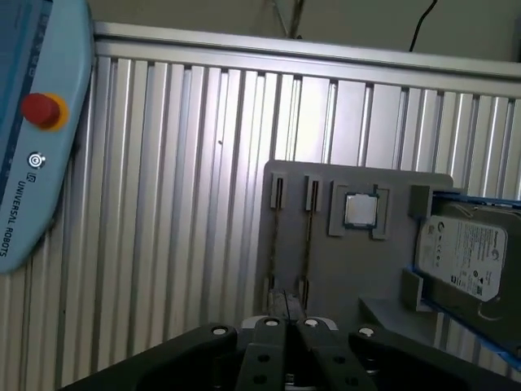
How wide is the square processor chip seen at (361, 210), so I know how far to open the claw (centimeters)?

3.3 cm

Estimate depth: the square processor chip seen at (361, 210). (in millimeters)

336 mm

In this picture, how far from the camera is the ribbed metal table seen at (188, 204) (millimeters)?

354 mm

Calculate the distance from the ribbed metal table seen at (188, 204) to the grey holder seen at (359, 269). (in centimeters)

20.0 cm

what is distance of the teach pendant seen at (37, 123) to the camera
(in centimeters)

29.6 cm

